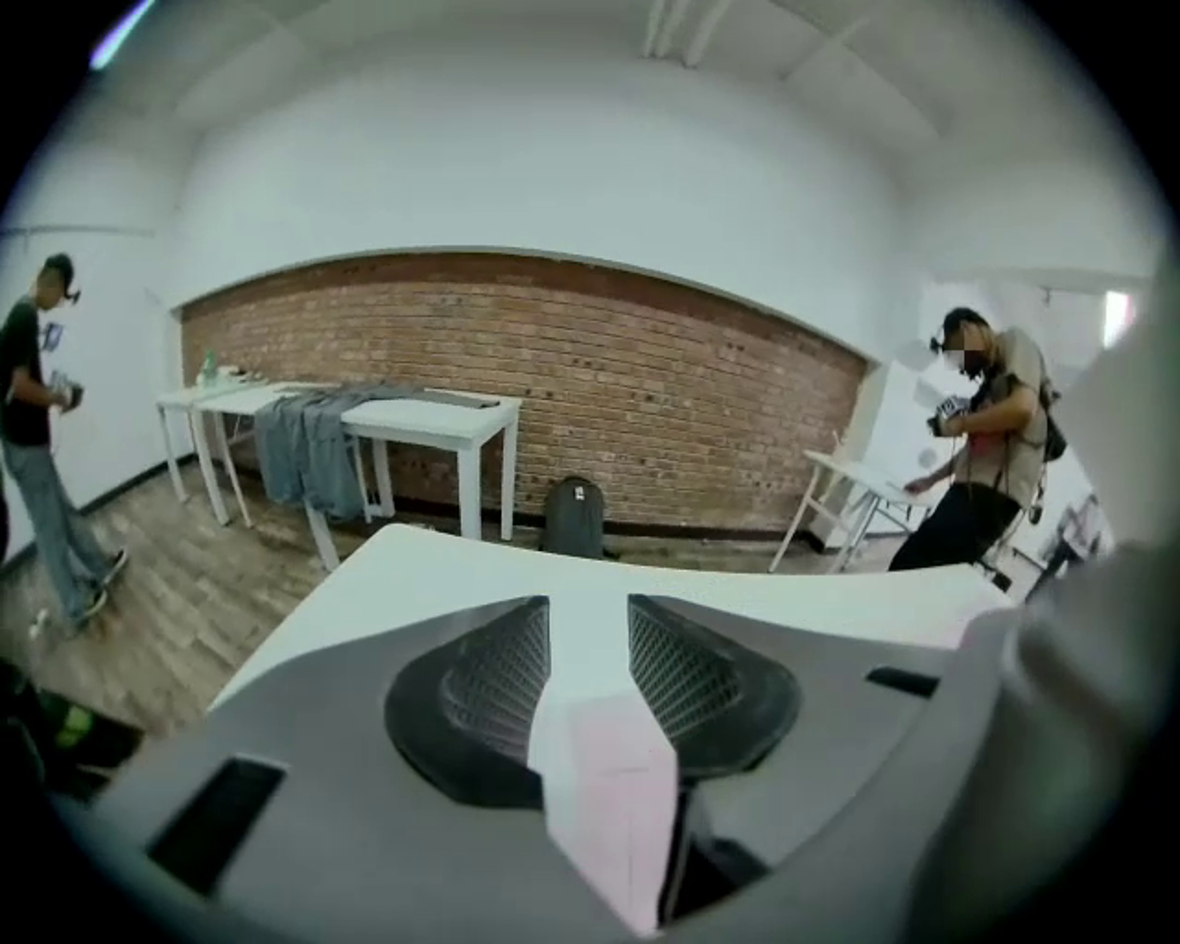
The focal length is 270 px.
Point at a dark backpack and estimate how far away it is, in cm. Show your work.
Location: (576, 509)
Edges: (546, 514), (603, 519)
Size in pixels = sqrt((603 - 546)**2 + (519 - 514)**2) = 57 px
Actual size ~ 29.2 cm
Depth = focal length * actual size / size in pixels = 270 * 29.2 / 57 = 138.3 cm
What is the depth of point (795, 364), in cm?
132.9
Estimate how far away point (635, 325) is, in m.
1.234
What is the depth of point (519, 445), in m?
1.411
